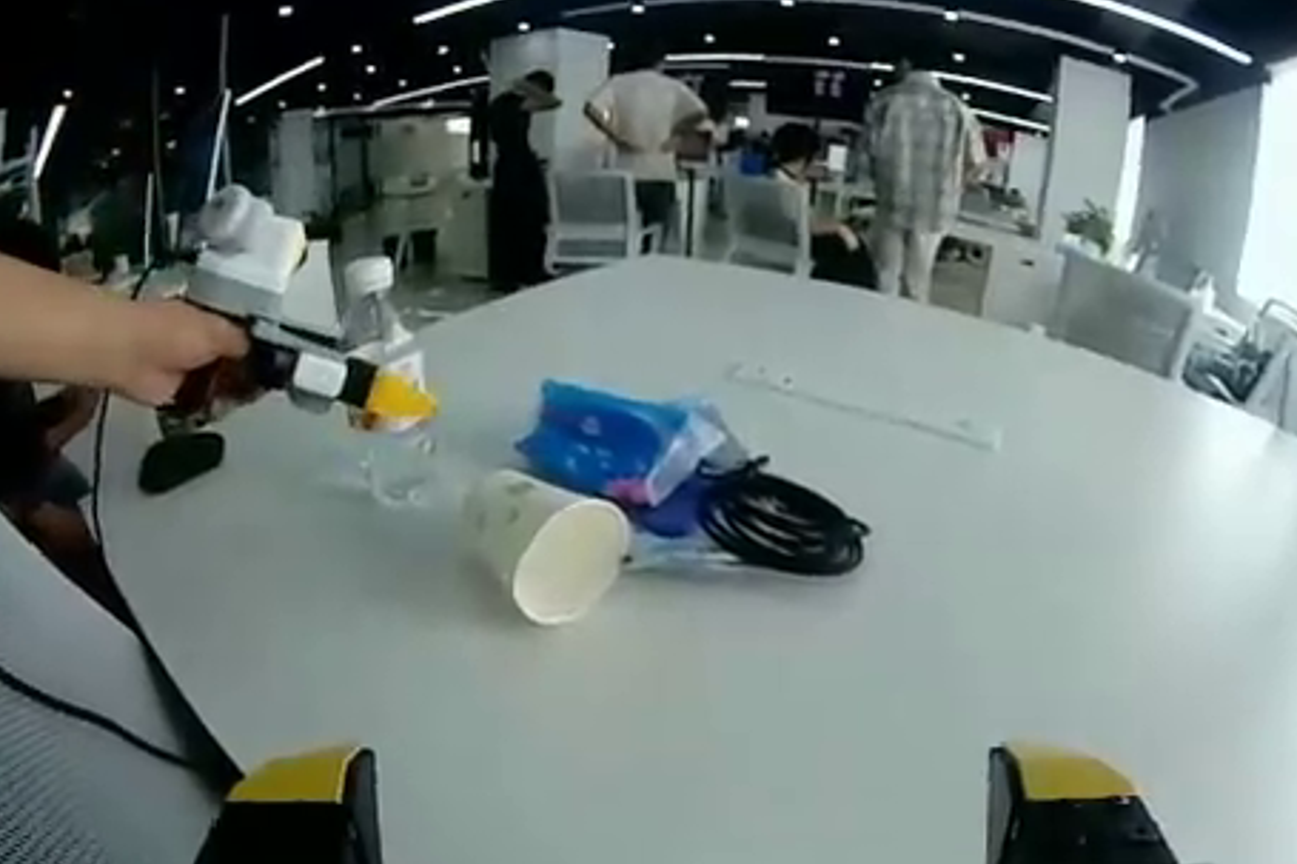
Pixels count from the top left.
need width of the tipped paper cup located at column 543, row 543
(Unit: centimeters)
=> 9.3 centimeters
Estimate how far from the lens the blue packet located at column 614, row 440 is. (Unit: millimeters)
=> 435 millimeters
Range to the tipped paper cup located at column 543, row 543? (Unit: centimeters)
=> 30.3 centimeters
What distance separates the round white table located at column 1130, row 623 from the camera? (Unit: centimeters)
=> 32.7 centimeters
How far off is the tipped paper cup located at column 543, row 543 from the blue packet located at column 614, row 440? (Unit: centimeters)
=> 14.9 centimeters
